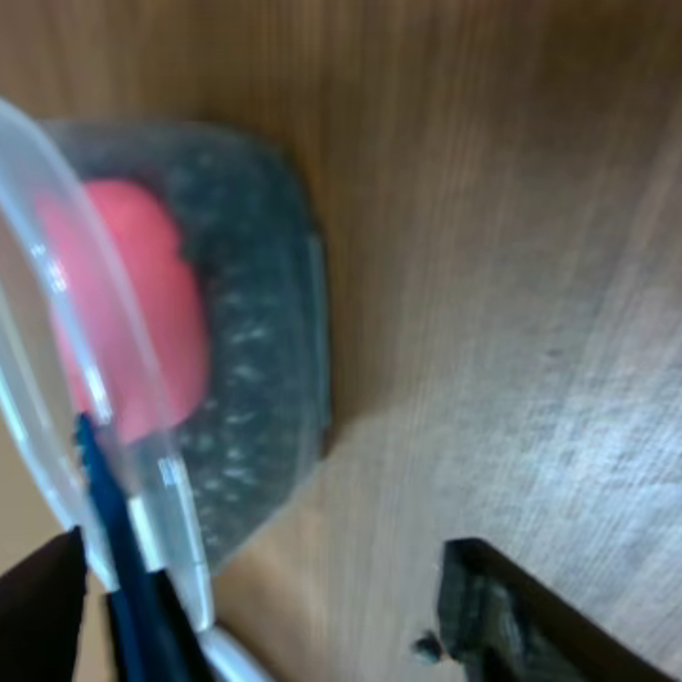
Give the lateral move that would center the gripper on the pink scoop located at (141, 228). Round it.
Left: 3 cm.

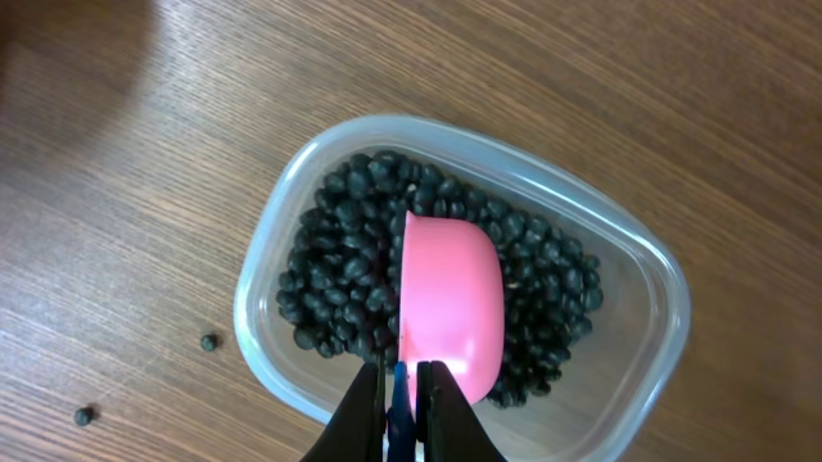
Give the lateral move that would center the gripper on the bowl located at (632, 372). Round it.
Right: 9 cm.

